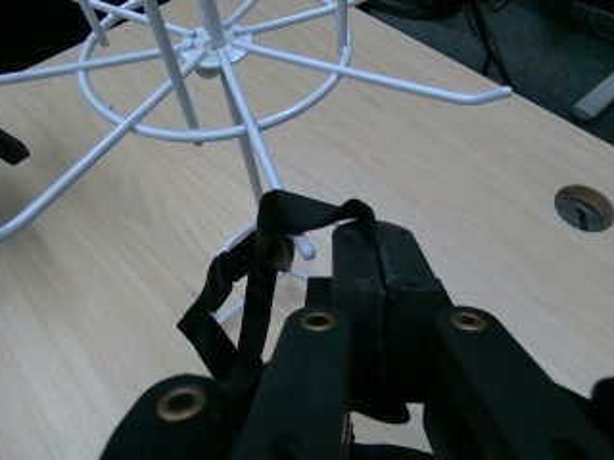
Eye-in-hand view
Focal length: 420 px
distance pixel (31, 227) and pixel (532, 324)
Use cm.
Roughly 42.0 cm in a straight line.
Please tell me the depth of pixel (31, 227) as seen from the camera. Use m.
Looks like 0.379 m.
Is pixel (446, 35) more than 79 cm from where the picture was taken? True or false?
True
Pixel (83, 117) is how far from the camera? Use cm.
45.0 cm.
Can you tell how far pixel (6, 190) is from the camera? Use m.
I'd say 0.404 m.
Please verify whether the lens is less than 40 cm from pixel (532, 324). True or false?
True
